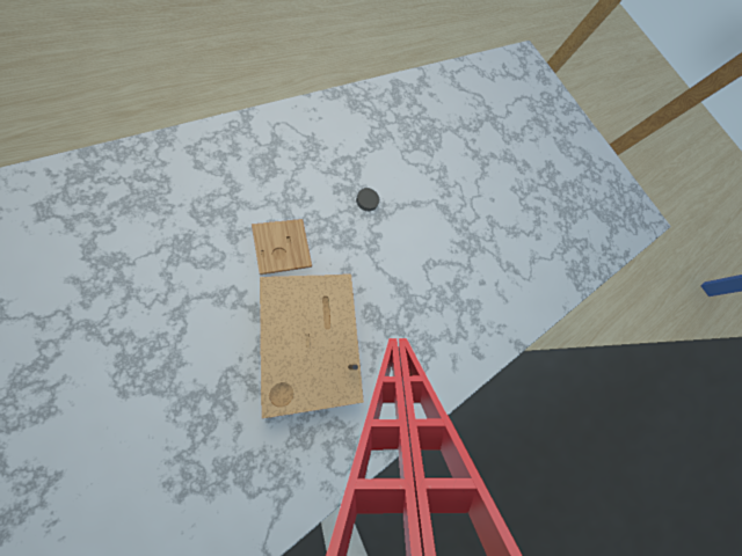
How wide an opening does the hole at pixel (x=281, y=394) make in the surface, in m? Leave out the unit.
0.028
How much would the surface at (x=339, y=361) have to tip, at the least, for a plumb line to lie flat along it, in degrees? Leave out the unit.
90
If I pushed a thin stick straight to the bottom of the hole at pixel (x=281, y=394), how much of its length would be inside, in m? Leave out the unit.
0.011
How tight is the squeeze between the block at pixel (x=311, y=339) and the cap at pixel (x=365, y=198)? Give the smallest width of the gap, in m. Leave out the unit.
0.131
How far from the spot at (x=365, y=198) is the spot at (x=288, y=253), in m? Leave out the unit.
0.162
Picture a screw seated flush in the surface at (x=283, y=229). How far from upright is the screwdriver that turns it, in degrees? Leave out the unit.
1
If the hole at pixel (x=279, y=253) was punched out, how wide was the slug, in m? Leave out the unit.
0.021
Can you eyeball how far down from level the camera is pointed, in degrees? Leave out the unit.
68
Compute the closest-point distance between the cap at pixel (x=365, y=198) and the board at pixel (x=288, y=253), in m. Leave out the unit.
0.098
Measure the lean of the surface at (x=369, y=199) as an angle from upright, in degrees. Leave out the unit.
90
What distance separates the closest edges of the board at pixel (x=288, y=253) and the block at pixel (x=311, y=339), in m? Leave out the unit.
0.015
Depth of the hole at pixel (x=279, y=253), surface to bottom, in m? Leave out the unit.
0.006
